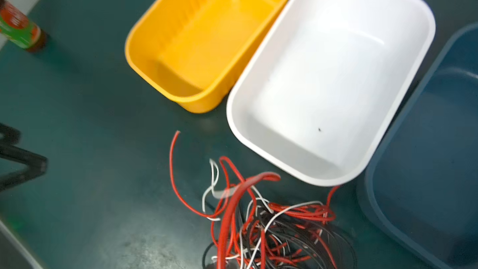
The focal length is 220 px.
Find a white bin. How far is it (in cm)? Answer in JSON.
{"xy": [319, 90], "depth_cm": 31.6}
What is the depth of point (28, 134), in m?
0.41
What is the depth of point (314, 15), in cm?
32.8
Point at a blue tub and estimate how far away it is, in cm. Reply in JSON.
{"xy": [443, 186], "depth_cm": 25.8}
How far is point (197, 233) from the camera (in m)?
0.30
